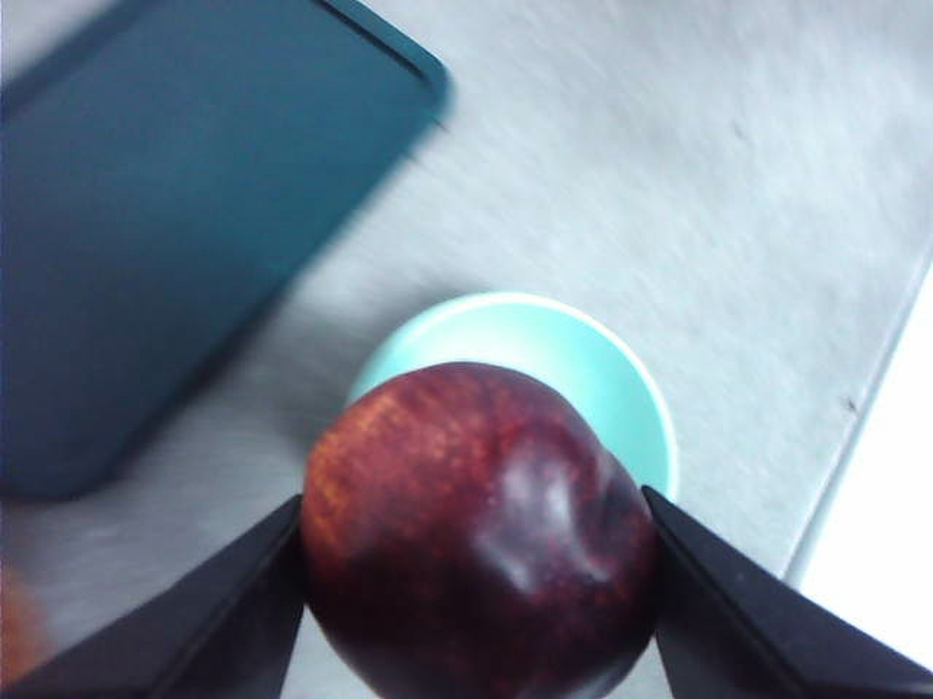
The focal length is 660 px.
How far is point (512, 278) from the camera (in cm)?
31.5
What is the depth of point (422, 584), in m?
0.093
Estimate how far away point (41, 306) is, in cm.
27.1
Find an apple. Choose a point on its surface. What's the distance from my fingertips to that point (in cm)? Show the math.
Where the fingertips would meet: at (482, 509), depth ≈ 12.3 cm
Apple: at (481, 542), depth ≈ 9.2 cm
Ahead = object depth - fingertip depth = 9.2 - 12.3 = -3.1 cm
Right of the fingertips ≈ 0.0 cm
Down from the fingertips ≈ -0.3 cm
Straight-line distance = √(ahead² + right² + down²) = √((-3.1)² + 0.0² + (-0.3)²) = 3.1 cm
